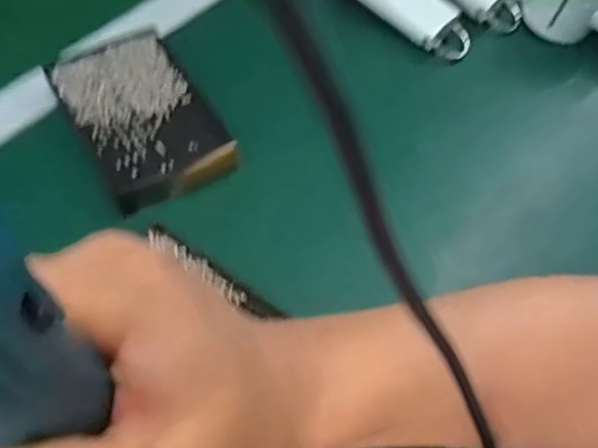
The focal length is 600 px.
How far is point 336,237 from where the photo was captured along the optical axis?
0.60 m

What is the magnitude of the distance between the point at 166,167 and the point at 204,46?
21.0 cm

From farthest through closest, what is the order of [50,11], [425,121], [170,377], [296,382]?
[50,11] → [425,121] → [296,382] → [170,377]

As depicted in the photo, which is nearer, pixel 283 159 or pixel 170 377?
pixel 170 377

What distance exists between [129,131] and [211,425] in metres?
0.31

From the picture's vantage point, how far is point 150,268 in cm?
16.3

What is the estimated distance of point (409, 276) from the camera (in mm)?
599

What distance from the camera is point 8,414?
4.85 inches

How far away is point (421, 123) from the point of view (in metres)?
0.56

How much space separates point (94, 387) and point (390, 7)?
0.42m

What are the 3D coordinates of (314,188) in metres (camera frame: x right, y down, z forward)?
(0.016, -0.036, 0.609)

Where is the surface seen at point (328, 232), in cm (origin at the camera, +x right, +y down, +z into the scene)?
(3.1, 0.9, 60.5)

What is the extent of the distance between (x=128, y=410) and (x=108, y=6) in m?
0.77

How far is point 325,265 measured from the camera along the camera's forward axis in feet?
1.97

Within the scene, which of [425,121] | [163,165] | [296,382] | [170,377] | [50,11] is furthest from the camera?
[50,11]

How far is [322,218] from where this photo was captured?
60.6 cm

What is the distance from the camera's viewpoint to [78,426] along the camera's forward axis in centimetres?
14.0

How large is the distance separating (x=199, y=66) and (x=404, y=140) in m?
0.21

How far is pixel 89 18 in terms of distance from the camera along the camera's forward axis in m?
0.81

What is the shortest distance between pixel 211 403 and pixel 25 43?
731 mm

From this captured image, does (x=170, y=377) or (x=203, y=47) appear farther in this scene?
(x=203, y=47)

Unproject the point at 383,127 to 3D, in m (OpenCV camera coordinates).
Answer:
(0.082, -0.094, 0.577)

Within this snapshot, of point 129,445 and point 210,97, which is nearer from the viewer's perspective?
point 129,445
